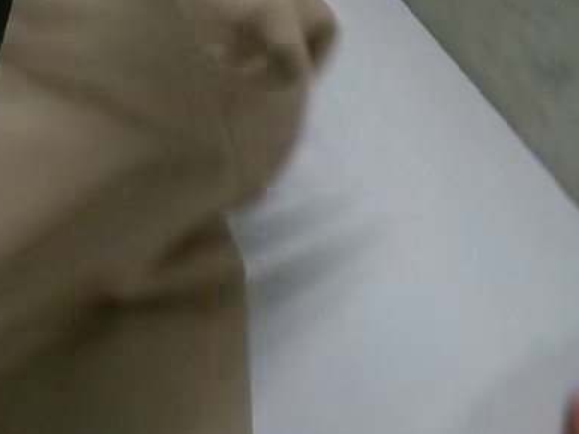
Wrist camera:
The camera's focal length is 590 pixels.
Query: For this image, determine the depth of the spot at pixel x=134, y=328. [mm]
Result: About 224 mm.
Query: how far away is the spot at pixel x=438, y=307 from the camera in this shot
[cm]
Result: About 35.4 cm.
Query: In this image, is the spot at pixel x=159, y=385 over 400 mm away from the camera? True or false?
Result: False.
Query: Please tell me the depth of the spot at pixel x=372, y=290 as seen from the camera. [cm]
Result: About 32.4 cm.
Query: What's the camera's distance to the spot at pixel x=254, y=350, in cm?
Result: About 25.3 cm.
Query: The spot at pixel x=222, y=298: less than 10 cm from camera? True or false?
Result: False.
